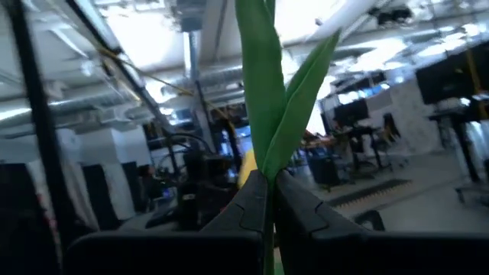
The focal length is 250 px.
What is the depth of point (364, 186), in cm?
390.7
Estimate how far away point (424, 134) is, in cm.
474.0
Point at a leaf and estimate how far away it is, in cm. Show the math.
Position in the image: (260, 42)
Opposite edges: (244, 85), (283, 81)
Apparent size = √((283 - 244)² + (85 - 81)²) = 39 px
Actual size ≈ 1.6 cm
Distance from the camera = focal length × actual size / apparent size = 250 × 1.6 / 39 = 10.3 cm
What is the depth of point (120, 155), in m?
4.904
